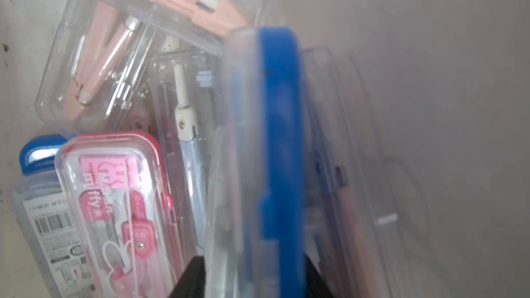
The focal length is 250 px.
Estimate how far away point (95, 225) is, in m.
0.129
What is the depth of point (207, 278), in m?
0.084
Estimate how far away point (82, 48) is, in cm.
12.7
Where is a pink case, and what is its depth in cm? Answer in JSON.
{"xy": [110, 166], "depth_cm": 12.0}
